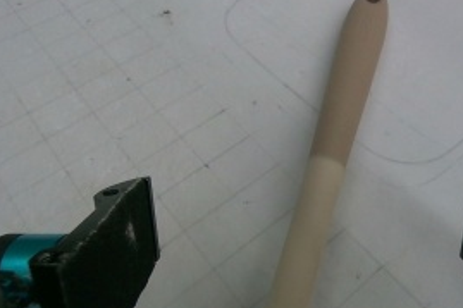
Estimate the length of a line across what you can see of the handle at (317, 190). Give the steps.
Real size ≈ 1.4 cm
Opposite edges: (302, 186), (338, 196)
Size in the image = √((338 - 302)² + (196 - 186)²) = 37 px
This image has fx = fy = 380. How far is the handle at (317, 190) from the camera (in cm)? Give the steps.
Depth = focal length · real size / size in the image = 380 · 1.4 / 37 = 14.4 cm
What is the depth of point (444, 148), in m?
0.164
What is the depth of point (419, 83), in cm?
18.3
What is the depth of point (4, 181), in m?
0.158
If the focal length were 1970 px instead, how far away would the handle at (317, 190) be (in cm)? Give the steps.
Depth = focal length · real size / size in the image = 1970 · 1.4 / 37 = 74.5 cm
